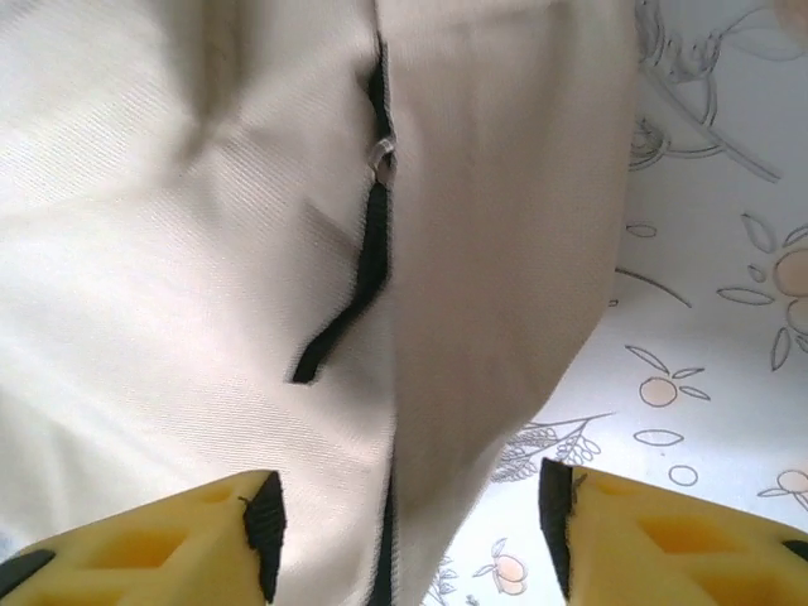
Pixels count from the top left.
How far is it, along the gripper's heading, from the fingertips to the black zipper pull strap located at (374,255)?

About 0.030 m, forward only.

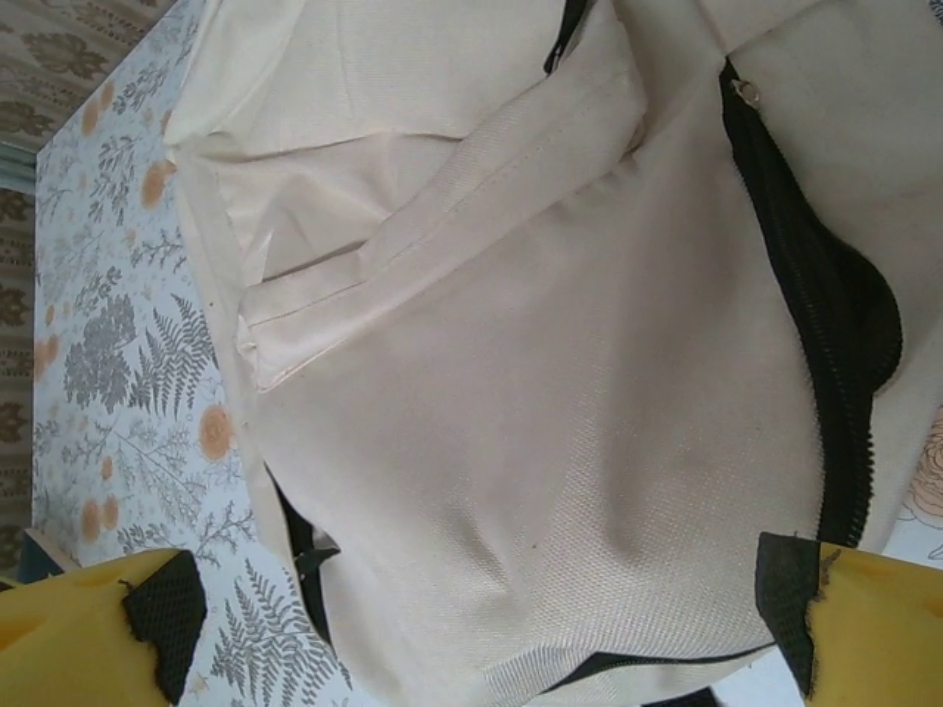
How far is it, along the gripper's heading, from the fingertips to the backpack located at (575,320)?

About 0.086 m, forward only.

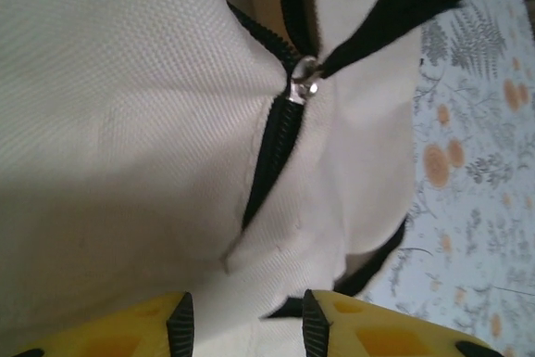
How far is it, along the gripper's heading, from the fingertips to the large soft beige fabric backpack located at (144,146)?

About 0.026 m, forward only.

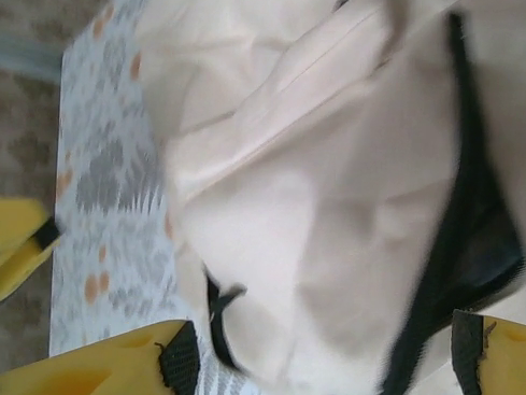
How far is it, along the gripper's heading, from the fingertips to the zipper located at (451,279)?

About 0.046 m, forward only.

